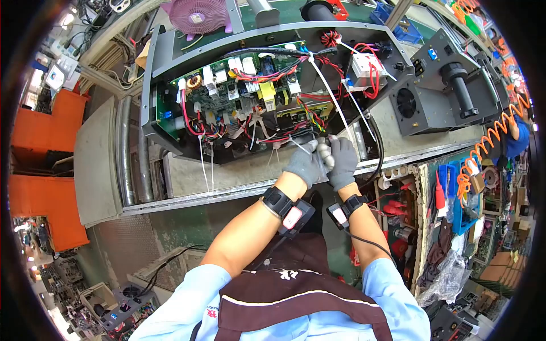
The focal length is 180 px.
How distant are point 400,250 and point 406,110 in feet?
2.95

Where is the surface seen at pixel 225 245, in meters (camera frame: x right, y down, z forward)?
(-0.082, 0.119, 0.276)

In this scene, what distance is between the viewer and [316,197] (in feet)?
4.19

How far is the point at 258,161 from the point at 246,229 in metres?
0.32

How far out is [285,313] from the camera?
0.15 m

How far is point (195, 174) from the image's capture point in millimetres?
572

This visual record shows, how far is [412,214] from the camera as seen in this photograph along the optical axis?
2.607 feet

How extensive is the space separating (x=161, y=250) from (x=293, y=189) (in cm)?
173.1

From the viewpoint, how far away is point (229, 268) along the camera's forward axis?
0.26 meters

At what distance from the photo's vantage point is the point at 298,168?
332 mm

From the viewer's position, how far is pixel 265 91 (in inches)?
8.87

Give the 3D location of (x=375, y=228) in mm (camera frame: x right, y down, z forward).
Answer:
(239, 124, 350)

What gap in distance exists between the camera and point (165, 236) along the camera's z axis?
1.37 metres

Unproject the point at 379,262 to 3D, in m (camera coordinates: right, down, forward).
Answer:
(0.216, 0.178, 0.280)

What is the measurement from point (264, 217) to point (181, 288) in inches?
7.35

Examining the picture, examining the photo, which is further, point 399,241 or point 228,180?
point 399,241

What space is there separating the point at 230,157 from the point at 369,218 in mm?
445

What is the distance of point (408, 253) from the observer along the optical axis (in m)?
0.86

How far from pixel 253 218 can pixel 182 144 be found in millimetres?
221
